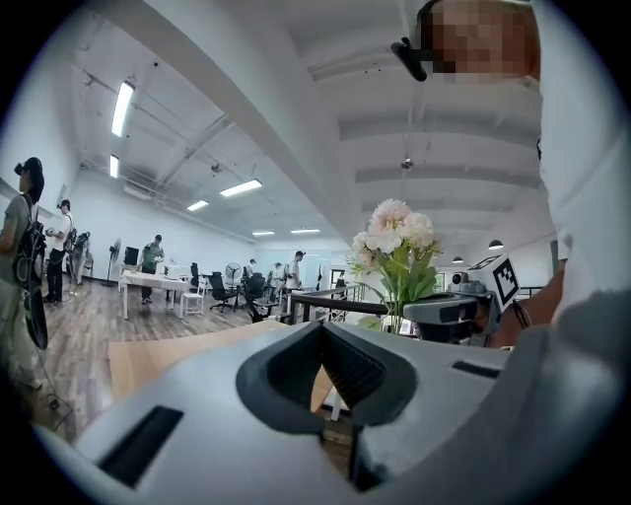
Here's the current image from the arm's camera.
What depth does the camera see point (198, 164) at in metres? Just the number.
2.88
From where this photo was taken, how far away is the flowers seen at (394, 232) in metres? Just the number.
0.17
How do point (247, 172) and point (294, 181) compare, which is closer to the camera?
point (294, 181)
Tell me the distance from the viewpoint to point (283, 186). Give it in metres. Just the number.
4.06
